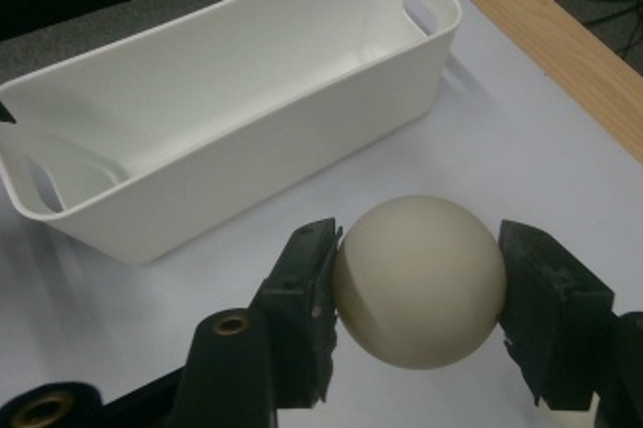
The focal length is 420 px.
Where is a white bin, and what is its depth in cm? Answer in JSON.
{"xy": [186, 121], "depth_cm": 32.3}
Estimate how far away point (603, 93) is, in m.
0.397
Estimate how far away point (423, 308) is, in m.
0.082
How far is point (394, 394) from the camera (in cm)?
26.6
